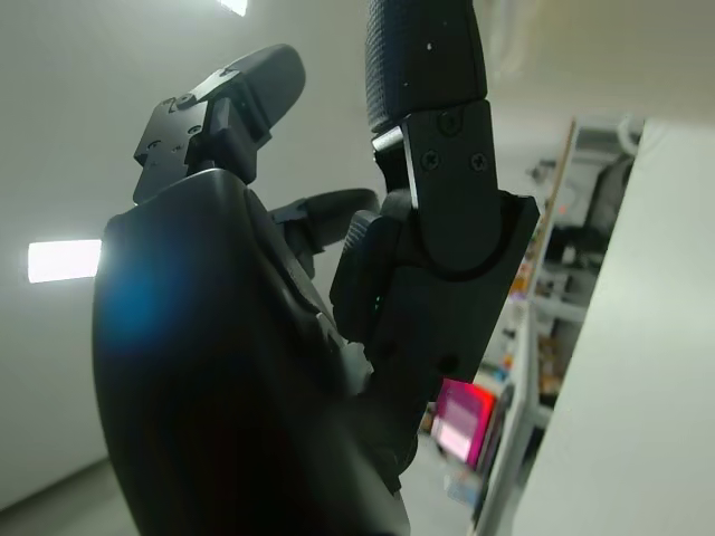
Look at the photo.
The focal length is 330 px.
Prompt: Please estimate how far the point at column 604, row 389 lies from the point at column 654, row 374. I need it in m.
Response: 0.112

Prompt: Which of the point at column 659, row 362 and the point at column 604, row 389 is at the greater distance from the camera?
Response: point at column 604, row 389

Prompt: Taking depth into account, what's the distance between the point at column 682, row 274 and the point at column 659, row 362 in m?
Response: 0.070

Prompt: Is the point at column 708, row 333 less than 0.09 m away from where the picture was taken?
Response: no

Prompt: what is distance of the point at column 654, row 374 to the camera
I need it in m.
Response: 0.250

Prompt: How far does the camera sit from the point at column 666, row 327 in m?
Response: 0.252

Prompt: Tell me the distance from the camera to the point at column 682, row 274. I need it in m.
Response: 0.250

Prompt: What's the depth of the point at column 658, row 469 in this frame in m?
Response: 0.203

